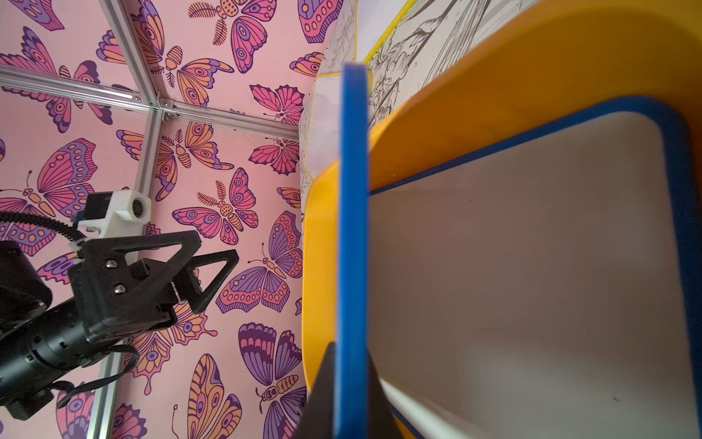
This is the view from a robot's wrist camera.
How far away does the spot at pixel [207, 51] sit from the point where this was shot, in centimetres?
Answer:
56.2 cm.
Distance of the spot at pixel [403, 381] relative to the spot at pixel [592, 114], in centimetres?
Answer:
~25.2 cm
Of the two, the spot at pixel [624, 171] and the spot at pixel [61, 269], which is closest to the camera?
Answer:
It's the spot at pixel [624, 171].
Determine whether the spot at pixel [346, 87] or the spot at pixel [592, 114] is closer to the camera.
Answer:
The nearer one is the spot at pixel [346, 87].
